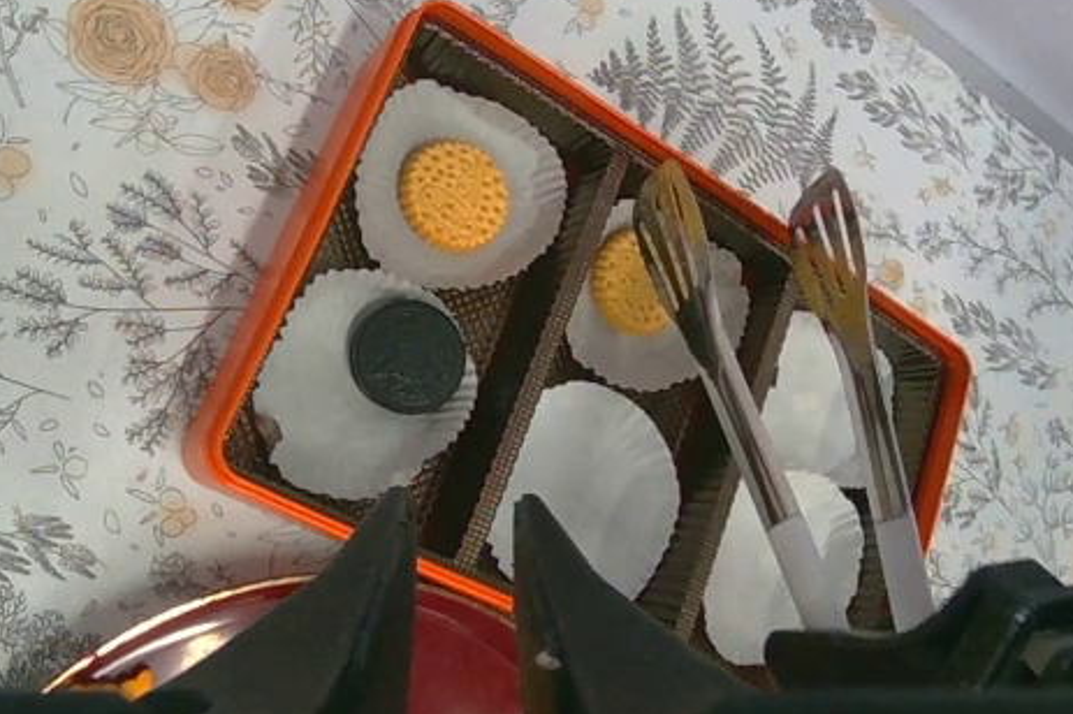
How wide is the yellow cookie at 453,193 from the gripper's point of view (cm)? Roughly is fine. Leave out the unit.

5

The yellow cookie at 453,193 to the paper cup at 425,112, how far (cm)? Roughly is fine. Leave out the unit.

4

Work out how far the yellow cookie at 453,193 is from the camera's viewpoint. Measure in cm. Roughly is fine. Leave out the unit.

42

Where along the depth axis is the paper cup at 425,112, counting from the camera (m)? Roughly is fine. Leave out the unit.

0.42

